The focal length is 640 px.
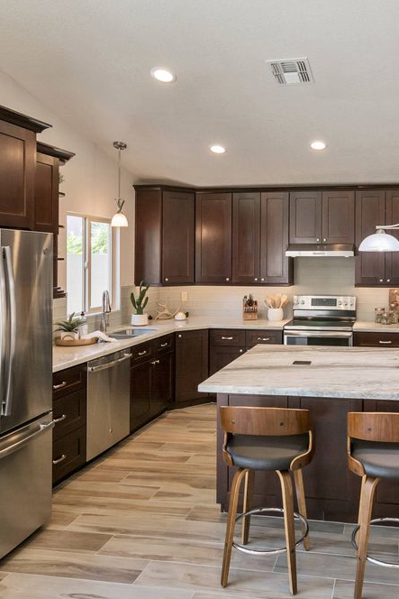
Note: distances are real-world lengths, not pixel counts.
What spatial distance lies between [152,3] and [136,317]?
12.1ft

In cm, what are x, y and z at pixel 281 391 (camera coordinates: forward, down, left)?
(344, 49, -44)

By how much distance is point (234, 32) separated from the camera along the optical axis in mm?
4048

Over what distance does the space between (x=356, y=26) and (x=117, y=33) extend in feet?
4.97

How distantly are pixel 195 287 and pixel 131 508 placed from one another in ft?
13.5

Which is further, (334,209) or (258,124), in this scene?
(334,209)

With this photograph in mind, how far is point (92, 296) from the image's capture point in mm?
6424

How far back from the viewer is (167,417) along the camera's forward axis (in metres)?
6.65

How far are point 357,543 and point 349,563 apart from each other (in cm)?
21

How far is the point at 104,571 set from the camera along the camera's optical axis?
3.23 meters

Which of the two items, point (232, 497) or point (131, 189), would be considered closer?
point (232, 497)

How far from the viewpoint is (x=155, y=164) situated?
6978 mm

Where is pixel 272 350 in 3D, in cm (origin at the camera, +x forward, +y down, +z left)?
(494, 39, -56)

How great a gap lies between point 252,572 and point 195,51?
3249mm

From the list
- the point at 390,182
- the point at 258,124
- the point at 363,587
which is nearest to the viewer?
the point at 363,587

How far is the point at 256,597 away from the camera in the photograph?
2.97m

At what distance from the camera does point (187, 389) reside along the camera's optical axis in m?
7.08

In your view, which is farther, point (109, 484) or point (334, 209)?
point (334, 209)

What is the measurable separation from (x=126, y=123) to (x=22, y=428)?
3.29 meters

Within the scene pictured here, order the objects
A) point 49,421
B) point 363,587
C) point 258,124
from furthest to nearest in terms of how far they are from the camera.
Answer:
point 258,124, point 49,421, point 363,587

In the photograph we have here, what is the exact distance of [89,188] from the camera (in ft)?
20.3

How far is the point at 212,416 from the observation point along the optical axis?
667 cm

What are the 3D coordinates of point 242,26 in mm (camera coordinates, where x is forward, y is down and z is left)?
(3974, -1694, -269)
